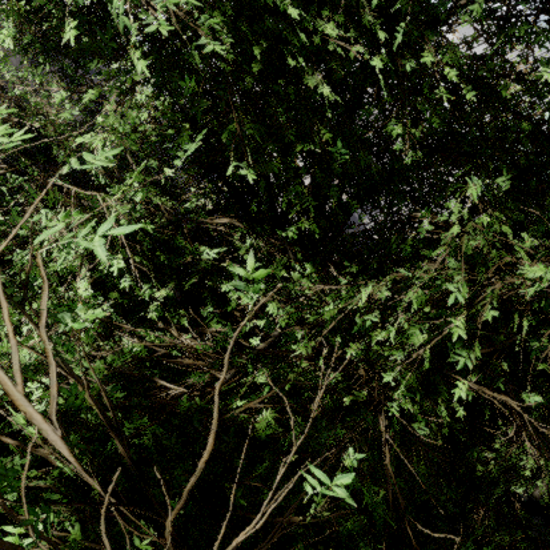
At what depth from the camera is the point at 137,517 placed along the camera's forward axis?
161cm

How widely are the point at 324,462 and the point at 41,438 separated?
147 centimetres

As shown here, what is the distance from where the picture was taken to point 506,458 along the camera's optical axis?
4.68 meters

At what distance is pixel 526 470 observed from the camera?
4384 millimetres

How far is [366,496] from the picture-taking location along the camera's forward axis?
2.12 meters

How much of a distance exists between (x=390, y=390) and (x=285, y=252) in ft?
10.9

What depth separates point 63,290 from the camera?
3.70 metres

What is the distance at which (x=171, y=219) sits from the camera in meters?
4.81

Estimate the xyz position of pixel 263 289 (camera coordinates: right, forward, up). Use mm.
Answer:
(-68, 3435, -116)

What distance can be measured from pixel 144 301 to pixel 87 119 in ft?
11.8

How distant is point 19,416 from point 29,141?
4.55 m

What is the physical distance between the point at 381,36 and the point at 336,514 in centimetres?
253

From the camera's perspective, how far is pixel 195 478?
4.65 ft

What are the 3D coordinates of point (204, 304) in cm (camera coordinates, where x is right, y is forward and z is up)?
(-69, 453, -30)

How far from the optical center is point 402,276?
3573 millimetres

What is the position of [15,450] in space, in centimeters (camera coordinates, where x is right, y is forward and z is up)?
(-106, 194, -73)

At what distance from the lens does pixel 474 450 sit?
4744mm
